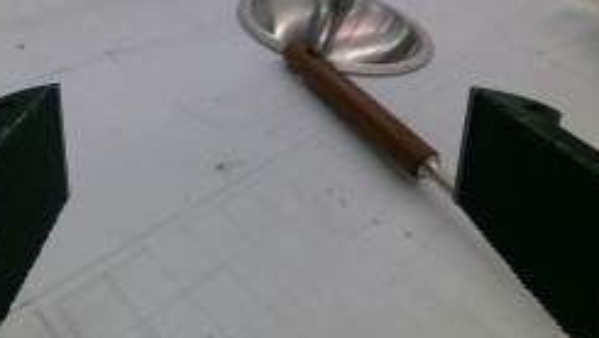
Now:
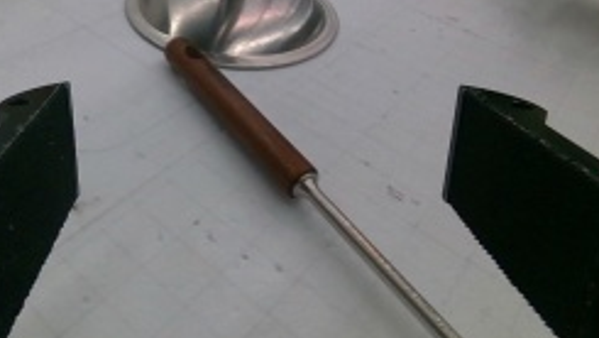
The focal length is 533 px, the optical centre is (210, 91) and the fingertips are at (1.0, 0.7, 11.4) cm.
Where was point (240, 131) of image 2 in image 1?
[361, 120]
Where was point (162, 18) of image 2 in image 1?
[270, 26]
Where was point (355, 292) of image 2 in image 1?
[481, 260]
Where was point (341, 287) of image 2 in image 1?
[467, 255]
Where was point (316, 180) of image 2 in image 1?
[439, 162]
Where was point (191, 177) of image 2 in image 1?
[319, 154]
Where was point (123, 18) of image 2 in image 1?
[237, 23]
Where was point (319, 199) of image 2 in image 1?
[443, 178]
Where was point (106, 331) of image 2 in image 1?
[264, 265]
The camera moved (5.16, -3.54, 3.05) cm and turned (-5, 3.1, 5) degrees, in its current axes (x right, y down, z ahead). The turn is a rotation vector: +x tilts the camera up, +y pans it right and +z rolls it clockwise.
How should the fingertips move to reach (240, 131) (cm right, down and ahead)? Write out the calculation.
In image 1: (361, 120)
Lens distortion: small
Corrected for the turn = (361, 120) rotated by (5, -3.1, -5) degrees = (330, 62)
Disparity in x = 330 − 240 = 90 px
Pixels from centre = 330 − 210 = 120 px
Depth = (focal length × move right − pixels from centre × move ahead) / disparity = (533 × 5.16 − 120 × 3.05) / 90 = (2750.28 − 366) / 90 = 2384.28 / 90 = 26.5 cm
Right of the camera = (x − centre x) × depth / focal length = (240 − 210) × 26.5 / 533 = 1.5 cm
Down from the camera = (y − centre y) × depth / focal length = (131 − 91) × 26.5 / 533 = 2.0 cm
Offset = (right, down, depth) − fingertips = (1.5, 2.0, 26.5) − (1.0, 0.7, 11.4) = (0.5, 1.3, 15.1) cm
Between the fingers? no
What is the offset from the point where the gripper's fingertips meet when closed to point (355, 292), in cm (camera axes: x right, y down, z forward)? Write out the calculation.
In image 1: (481, 260)
Lens distortion: small
Corrected for the turn = (481, 260) rotated by (5, -3.1, -5) degrees = (451, 185)
Disparity in y = 185 − 292 = -107 px
Pixels from centre = 185 − 91 = 94 px
Depth = (focal length × move down − pixels from centre × move ahead) / disparity = (533 × (-3.54) − 94 × 3.05) / (-107) = (-1886.82 − 286.7) / (-107) = -2173.52 / (-107) = 20.3 cm
Right of the camera = (x − centre x) × depth / focal length = (355 − 210) × 20.3 / 533 = 5.5 cm
Down from the camera = (y − centre y) × depth / focal length = (292 − 91) × 20.3 / 533 = 7.7 cm
Offset = (right, down, depth) − fingertips = (5.5, 7.7, 20.3) − (1.0, 0.7, 11.4) = (4.5, 7.0, 8.9) cm
Between the fingers? no
